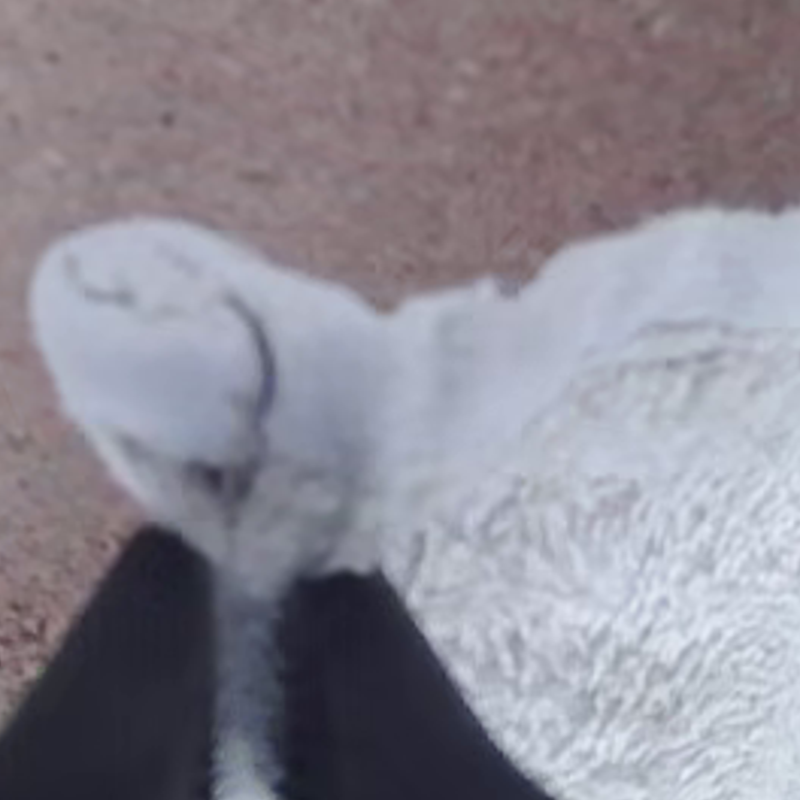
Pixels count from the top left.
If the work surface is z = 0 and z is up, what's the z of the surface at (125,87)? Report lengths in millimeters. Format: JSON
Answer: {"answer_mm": 0}
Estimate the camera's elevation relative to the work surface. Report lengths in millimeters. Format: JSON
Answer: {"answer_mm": 126}
